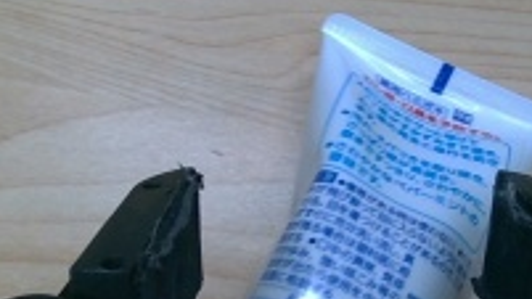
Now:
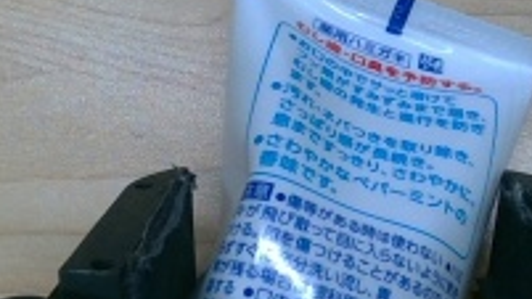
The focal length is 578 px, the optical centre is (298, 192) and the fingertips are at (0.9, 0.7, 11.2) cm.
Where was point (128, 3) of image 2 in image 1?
[219, 60]
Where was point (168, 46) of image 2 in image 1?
[247, 91]
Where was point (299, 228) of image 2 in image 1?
[352, 204]
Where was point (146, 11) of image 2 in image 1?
[233, 66]
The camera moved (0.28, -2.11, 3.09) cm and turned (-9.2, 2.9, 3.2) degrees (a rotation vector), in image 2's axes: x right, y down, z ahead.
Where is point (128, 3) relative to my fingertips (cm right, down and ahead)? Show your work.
Match in image 1: (219, 60)
Lens distortion: small
Corrected for the turn = (219, 60) rotated by (9.2, -2.9, -3.2) degrees = (174, -38)
Disparity in x = 174 - 128 = 46 px
Pixels from centre = 174 - 298 = -124 px
Depth = (focal length * move right - pixels from centre * move ahead) / disparity = (578 * 0.28 - (-124) * 3.09) / 46 = (161.84 - (-383.16)) / 46 = 545 / 46 = 11.8 cm
Right of the camera = (x - centre x) * depth / focal length = (128 - 298) * 11.8 / 578 = -3.5 cm
Down from the camera = (y - centre y) * depth / focal length = (3 - 192) * 11.8 / 578 = -3.9 cm
Offset = (right, down, depth) - fingertips = (-3.5, -3.9, 11.8) - (0.9, 0.7, 11.2) = (-4.4, -4.6, 0.6) cm
Is that point where the fingertips would close? no
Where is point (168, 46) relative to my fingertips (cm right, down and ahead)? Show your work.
Match in image 1: (247, 91)
Lens distortion: small
Corrected for the turn = (247, 91) rotated by (9.2, -2.9, -3.2) degrees = (206, -5)
Disparity in y = -5 - 46 = -51 px
Pixels from centre = -5 - 192 = -197 px
Depth = (focal length * move down - pixels from centre * move ahead) / disparity = (578 * (-2.11) - (-197) * 3.09) / (-51) = (-1219.58 - (-608.73)) / (-51) = -610.85 / (-51) = 12.0 cm
Right of the camera = (x - centre x) * depth / focal length = (168 - 298) * 12.0 / 578 = -2.7 cm
Down from the camera = (y - centre y) * depth / focal length = (46 - 192) * 12.0 / 578 = -3.0 cm
Offset = (right, down, depth) - fingertips = (-2.7, -3.0, 12.0) - (0.9, 0.7, 11.2) = (-3.6, -3.7, 0.8) cm
Is that point where the fingertips would close? no
